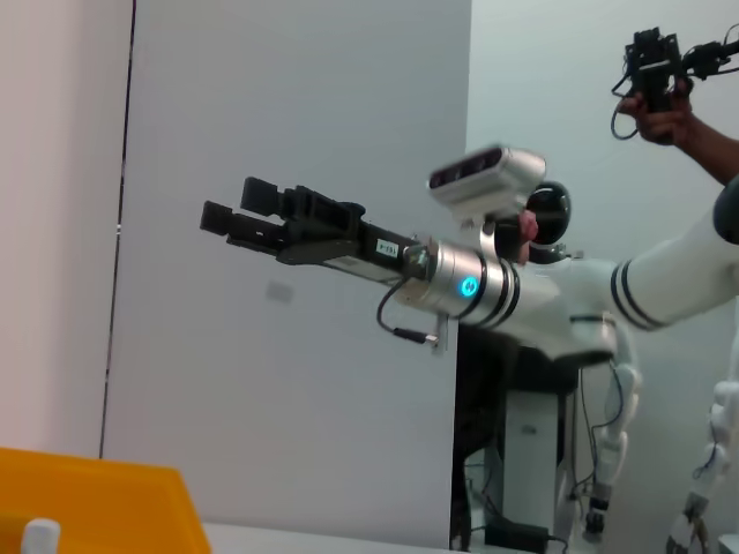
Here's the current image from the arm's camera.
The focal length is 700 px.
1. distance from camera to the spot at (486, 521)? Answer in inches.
Around 90.9 in.
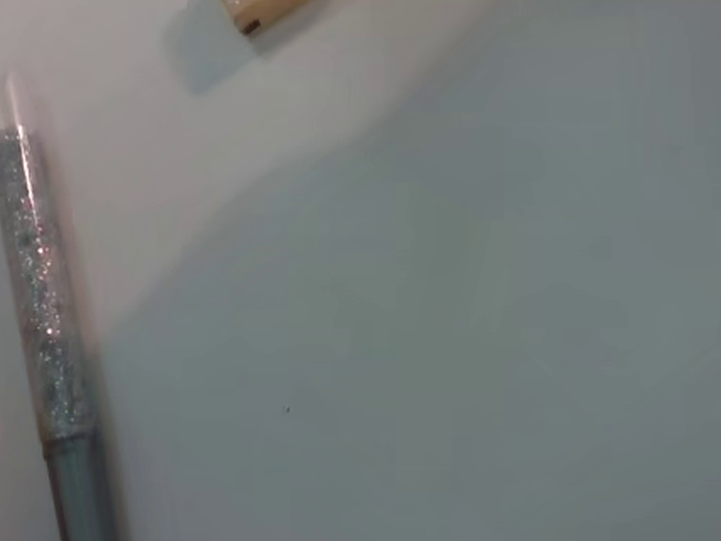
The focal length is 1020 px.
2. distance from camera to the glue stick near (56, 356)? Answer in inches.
Around 9.3 in.
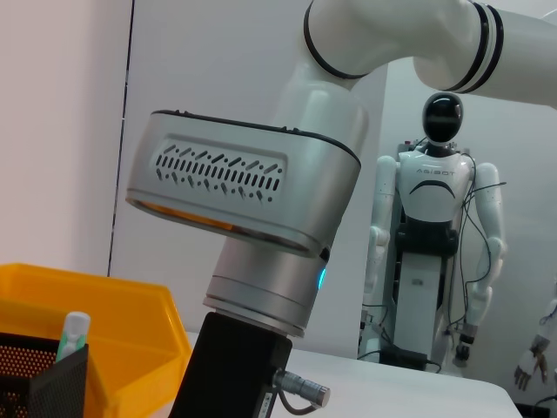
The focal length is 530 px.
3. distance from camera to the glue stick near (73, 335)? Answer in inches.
Around 13.3 in.
